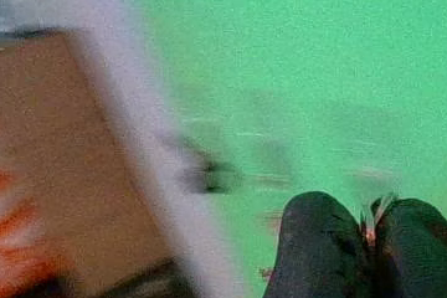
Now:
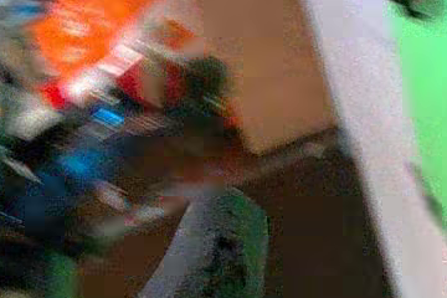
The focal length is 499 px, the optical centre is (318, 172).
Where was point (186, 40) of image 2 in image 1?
[3, 184]
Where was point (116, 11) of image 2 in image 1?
out of view
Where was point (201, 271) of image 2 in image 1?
on the gripper
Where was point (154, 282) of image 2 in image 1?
on the gripper
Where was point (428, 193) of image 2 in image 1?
out of view
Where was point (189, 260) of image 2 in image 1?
on the gripper
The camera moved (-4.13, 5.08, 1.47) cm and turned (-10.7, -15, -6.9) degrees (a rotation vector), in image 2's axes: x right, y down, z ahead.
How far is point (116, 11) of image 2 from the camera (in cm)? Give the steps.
Same point in image 1: out of view, so can't triangulate
Depth by eye ≈ 85.6 cm
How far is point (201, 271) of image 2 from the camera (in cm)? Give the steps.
Same point in image 1: it moves with the camera, so can't triangulate
Depth by eye ≈ 6.8 cm
